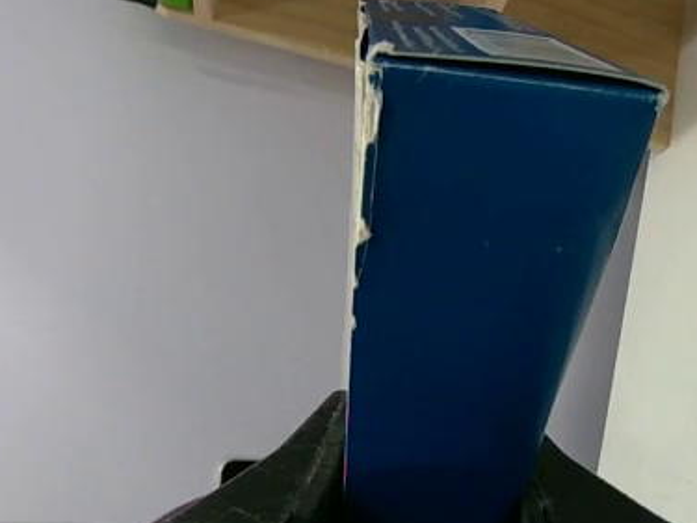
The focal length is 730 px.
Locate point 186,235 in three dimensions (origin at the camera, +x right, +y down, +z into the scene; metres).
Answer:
(-0.141, -0.022, 0.667)

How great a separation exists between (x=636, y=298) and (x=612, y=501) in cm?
60.1

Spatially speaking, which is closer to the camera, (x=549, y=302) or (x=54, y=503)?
(x=549, y=302)

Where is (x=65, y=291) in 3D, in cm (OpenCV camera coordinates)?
(-23.9, 2.6, 64.9)

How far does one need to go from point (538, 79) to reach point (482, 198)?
0.044 ft

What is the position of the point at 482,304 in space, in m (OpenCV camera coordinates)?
(0.015, 0.005, 0.083)

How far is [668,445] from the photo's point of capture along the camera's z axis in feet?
1.72

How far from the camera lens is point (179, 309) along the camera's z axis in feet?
2.15

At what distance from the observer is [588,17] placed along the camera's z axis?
66.9 centimetres

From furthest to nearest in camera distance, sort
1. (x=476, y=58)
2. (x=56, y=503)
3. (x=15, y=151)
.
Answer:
(x=15, y=151), (x=56, y=503), (x=476, y=58)

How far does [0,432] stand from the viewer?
62.6 cm

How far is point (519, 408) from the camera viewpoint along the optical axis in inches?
3.51

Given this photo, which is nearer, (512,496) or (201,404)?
(512,496)

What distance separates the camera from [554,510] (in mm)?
82

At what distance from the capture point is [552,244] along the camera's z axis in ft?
0.26

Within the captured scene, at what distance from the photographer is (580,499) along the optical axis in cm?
8.5

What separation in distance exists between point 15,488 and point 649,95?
2.163 ft

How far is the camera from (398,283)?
83 millimetres

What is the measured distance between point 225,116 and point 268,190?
7.7cm

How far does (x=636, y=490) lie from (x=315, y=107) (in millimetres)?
440

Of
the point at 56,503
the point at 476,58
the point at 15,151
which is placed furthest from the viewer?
the point at 15,151

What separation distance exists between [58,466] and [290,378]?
204 millimetres

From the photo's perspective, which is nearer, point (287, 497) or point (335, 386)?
point (287, 497)
